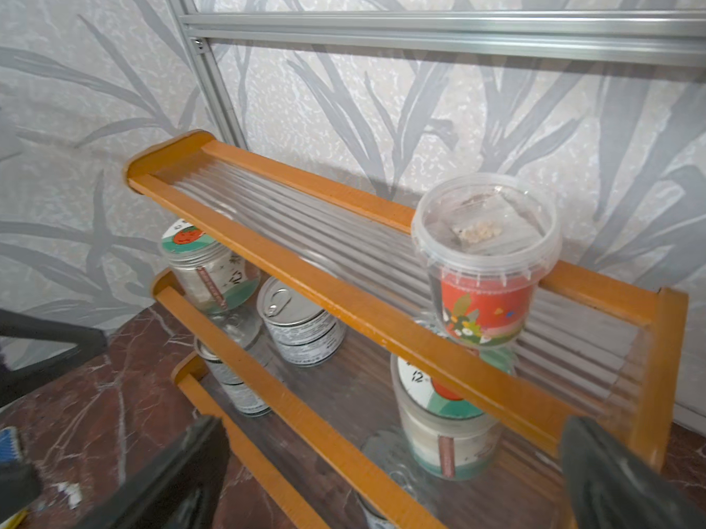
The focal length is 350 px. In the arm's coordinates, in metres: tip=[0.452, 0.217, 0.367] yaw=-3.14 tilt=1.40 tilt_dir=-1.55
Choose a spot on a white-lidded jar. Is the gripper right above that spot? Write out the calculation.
White-lidded jar: pixel (220, 279)
Going straight down, the gripper lands at: (414, 520)
Offset right in the picture ≈ -0.212 m
Offset up in the picture ≈ 0.235 m
Picture right, in the arm's axes = (cos(yaw), sin(yaw)) = (cos(-3.14), sin(-3.14)) = (-1.000, -0.002)
Picture up, in the arm's axes = (-sin(yaw), cos(yaw)) = (0.002, -1.000)
Move = offset right * picture right + offset up * picture up = -0.212 * (-1.000, -0.002) + 0.235 * (0.002, -1.000) = (0.212, -0.235) m
Target = tip + move = (0.452, 0.217) + (0.212, -0.235) = (0.664, -0.018) m
Length of the move = sqrt(0.212^2 + (-0.235)^2) = 0.316 m
Lined up (within 0.02 m)? 0.316 >= 0.02, so no
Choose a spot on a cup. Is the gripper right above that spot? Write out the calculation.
Cup: pixel (485, 229)
Going straight down, the gripper lands at: (414, 520)
Offset right in the picture ≈ 0.042 m
Offset up in the picture ≈ 0.086 m
Picture right, in the arm's axes = (cos(yaw), sin(yaw)) = (cos(-3.14), sin(-3.14)) = (-1.000, -0.002)
Picture up, in the arm's axes = (-sin(yaw), cos(yaw)) = (0.002, -1.000)
Move = offset right * picture right + offset up * picture up = 0.042 * (-1.000, -0.002) + 0.086 * (0.002, -1.000) = (-0.042, -0.086) m
Target = tip + move = (0.452, 0.217) + (-0.042, -0.086) = (0.410, 0.131) m
Length of the move = sqrt((-0.042)^2 + (-0.086)^2) = 0.096 m
Lined up (within 0.02 m)? 0.096 >= 0.02, so no
